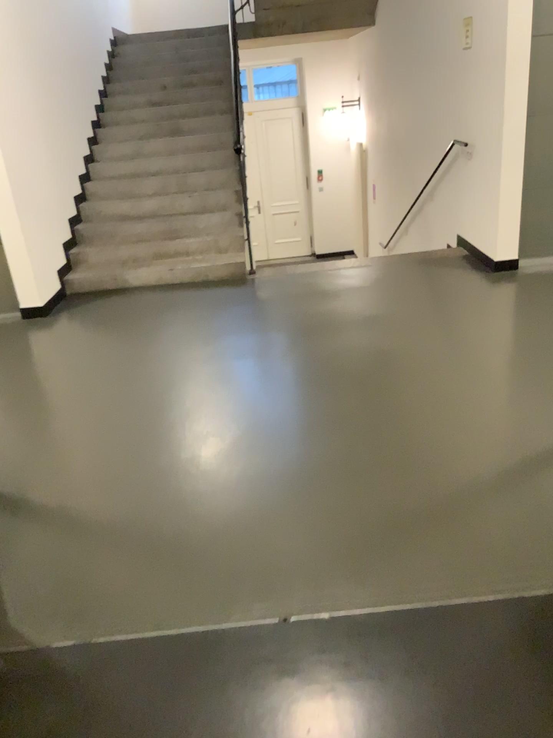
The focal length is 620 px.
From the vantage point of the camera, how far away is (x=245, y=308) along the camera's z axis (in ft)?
14.9

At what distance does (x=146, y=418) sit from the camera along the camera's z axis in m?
3.10

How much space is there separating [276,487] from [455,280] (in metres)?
2.83

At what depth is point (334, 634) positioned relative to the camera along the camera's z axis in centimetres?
177

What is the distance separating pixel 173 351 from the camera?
12.7 ft

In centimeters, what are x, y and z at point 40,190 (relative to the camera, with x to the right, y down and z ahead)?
(-181, -131, 473)

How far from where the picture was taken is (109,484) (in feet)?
8.50

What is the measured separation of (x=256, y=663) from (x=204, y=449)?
1203mm

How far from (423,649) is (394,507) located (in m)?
0.63

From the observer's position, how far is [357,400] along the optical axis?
10.1 ft

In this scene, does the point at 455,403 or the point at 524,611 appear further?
the point at 455,403

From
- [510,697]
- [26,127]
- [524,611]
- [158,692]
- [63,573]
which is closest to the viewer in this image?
[510,697]

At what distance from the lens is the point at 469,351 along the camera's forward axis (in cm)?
344

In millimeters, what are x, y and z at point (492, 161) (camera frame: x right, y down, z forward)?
(1648, -1511, 4668)

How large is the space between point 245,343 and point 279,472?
1.47 meters

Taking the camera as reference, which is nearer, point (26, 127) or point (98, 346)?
point (98, 346)

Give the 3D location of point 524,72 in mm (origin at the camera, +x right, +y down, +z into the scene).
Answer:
(1703, -1974, 4211)

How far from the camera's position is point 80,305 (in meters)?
4.93

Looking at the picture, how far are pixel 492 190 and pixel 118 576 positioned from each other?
394 centimetres

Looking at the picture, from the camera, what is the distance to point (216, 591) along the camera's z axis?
198 cm

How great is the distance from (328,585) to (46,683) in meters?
0.86

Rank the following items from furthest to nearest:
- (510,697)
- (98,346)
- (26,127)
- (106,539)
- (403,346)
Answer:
(26,127) > (98,346) > (403,346) > (106,539) > (510,697)

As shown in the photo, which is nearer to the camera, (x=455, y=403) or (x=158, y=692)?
(x=158, y=692)
